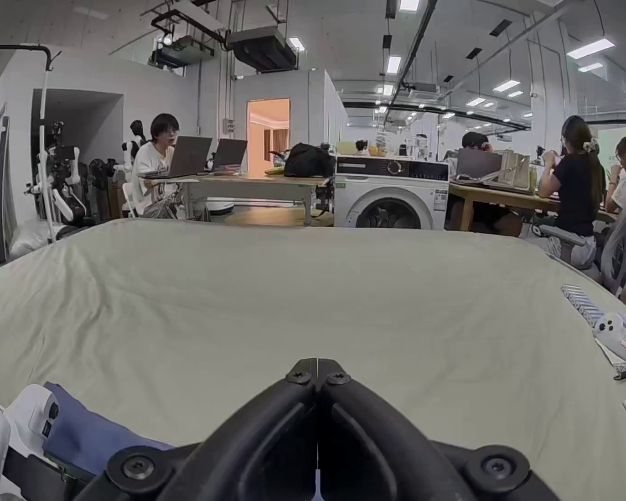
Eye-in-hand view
> If I'm looking through this camera, how far away is the surface at (141, 140) in meters?
2.94
> If I'm looking through this camera, how far away is the surface at (347, 187) in meters?
1.26
> If I'm looking through this camera, how far away is the surface at (165, 153) in meters?
1.67
> If I'm looking through this camera, how far away is the surface at (173, 310) in meters?
0.40
